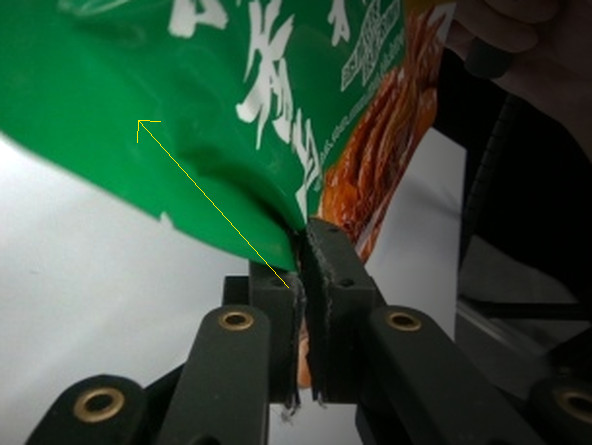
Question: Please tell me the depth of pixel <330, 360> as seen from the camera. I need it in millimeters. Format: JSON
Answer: {"value_mm": 81}

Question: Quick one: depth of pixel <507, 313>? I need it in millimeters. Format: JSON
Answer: {"value_mm": 1360}

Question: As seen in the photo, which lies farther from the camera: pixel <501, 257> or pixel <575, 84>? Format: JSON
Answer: {"value": "pixel <501, 257>"}

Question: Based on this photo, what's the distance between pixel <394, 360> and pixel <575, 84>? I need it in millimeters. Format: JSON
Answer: {"value_mm": 257}

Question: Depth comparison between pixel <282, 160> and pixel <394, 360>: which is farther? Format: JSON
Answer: {"value": "pixel <282, 160>"}

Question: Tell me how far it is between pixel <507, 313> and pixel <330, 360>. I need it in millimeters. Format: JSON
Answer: {"value_mm": 1454}

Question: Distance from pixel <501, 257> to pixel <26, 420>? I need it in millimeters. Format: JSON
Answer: {"value_mm": 1850}

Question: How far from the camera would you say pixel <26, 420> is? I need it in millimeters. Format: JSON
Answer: {"value_mm": 125}

